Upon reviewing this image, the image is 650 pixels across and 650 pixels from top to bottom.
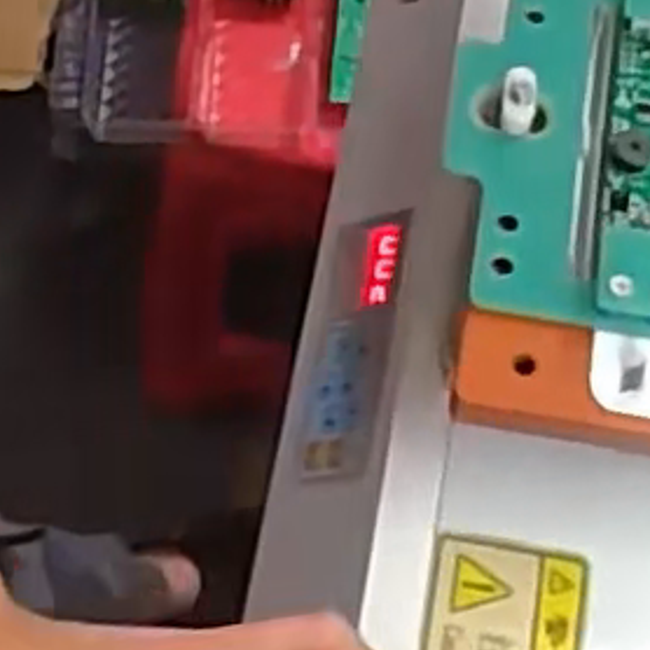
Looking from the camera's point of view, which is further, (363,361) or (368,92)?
(368,92)

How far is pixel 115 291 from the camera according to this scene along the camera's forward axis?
1729 mm

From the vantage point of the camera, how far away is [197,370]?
134.2 cm

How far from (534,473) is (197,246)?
2.694ft

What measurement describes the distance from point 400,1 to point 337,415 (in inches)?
7.32

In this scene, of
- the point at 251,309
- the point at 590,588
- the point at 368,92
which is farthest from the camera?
the point at 251,309

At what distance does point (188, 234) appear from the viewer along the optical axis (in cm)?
126.1

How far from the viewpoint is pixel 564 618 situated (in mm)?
466

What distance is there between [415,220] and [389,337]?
0.155 ft

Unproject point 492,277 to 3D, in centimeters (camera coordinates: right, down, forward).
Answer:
(5.3, -1.5, 43.4)

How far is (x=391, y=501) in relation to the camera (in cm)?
48.3

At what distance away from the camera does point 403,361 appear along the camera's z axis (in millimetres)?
501

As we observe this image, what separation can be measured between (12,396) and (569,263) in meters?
1.45

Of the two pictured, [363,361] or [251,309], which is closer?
[363,361]

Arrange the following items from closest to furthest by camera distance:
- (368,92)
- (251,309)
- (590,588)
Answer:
(590,588), (368,92), (251,309)

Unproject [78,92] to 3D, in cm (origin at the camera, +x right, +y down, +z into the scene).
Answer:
(-17.8, -16.9, 100.5)

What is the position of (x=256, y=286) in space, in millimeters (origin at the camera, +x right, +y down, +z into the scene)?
(-62, -36, 1278)

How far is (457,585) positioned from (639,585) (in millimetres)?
61

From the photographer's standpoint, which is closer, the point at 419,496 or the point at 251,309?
the point at 419,496

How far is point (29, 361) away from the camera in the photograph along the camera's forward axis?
178.1cm

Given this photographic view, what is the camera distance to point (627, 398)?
0.42 m

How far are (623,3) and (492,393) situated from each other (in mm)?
143

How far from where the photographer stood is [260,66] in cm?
106.3
